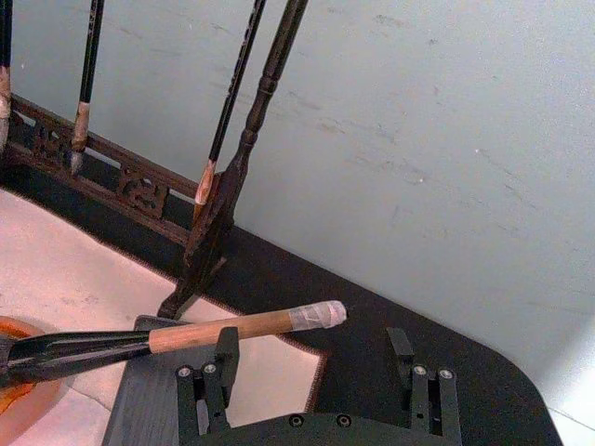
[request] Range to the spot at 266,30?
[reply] I'd estimate 400 mm.
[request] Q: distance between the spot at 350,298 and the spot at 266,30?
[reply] approx 318 mm
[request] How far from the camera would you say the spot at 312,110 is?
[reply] It's 417 mm away.
